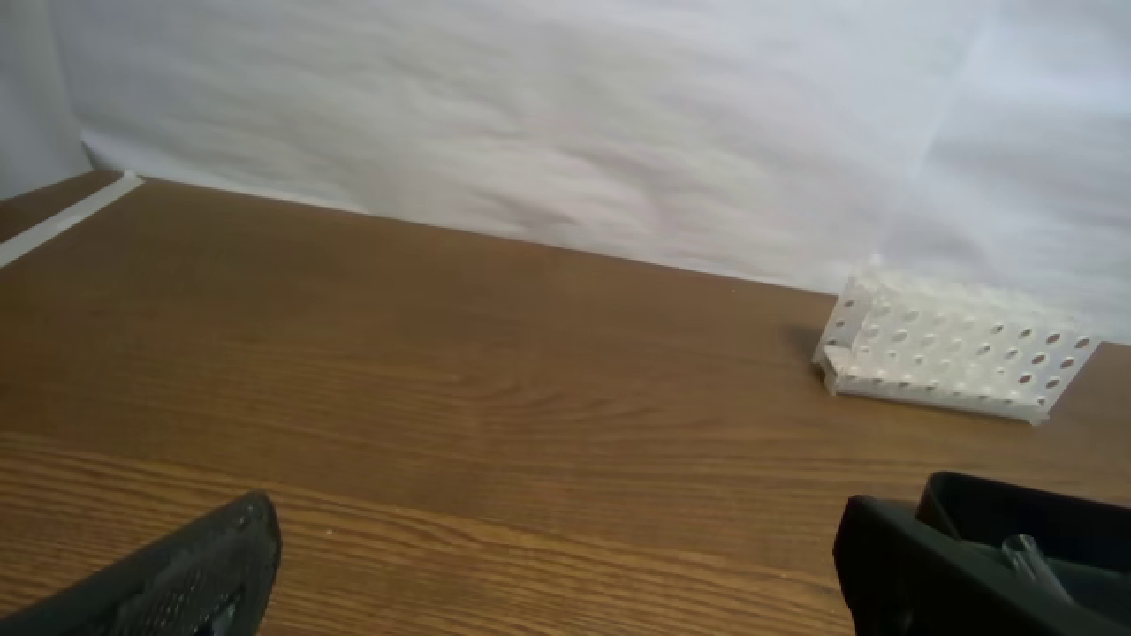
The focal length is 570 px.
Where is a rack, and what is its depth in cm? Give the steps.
Position in the image: (956, 345)
Endpoints: (828, 324), (1082, 366)
Span in the image = √((1082 − 828)² + (366 − 324)²) = 257 px
True span ≈ 19.8 cm
Depth = focal length × true span ÷ span in the image = 570 × 19.8 ÷ 257 = 43.9 cm
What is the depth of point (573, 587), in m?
0.282
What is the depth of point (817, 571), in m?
0.310
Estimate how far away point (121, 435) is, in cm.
32.4
